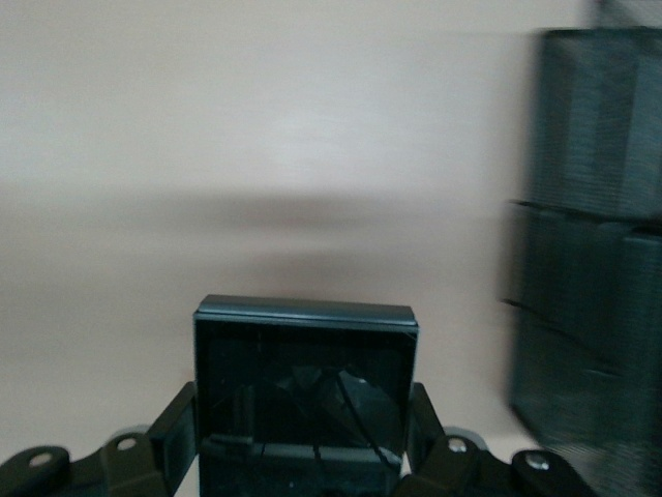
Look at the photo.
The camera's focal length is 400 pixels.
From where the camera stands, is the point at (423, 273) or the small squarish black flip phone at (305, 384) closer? the small squarish black flip phone at (305, 384)
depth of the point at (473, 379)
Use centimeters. 37.7 cm
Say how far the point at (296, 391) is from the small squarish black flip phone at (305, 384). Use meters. 0.004 m
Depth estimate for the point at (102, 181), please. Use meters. 0.324 m
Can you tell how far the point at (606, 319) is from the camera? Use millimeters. 238 mm
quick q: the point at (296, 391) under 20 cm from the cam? yes
